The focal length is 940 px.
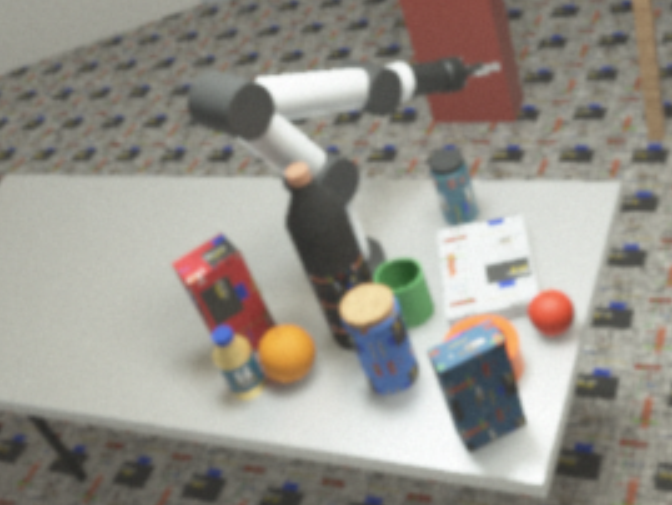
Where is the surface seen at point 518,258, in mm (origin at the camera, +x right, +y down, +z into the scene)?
(274, 9, 1411)

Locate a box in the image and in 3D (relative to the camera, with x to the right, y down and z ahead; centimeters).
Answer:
(226, 291), at (-16.0, 5.6, 138.9)

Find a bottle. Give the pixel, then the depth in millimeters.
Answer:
[326, 246], 1277 millimeters

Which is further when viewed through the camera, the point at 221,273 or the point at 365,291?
the point at 221,273

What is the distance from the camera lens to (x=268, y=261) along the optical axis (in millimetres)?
1632

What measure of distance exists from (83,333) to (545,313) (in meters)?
0.802

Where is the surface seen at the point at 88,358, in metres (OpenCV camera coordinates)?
(-0.408, 0.175, 1.582)

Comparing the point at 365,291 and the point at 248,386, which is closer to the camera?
the point at 365,291

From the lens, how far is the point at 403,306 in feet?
4.523

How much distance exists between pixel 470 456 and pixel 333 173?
0.444m

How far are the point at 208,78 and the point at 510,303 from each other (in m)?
0.526

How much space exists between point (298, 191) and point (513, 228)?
392 millimetres

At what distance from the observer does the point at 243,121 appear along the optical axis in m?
1.224

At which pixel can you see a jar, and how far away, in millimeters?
(380,338), 1248 millimeters

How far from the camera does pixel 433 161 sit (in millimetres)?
1490

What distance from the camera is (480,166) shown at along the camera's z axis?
286.1cm

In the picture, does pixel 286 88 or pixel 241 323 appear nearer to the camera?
pixel 286 88

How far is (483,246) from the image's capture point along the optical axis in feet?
4.773

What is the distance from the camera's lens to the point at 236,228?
1.731 metres

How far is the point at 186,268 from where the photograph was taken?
54.17 inches
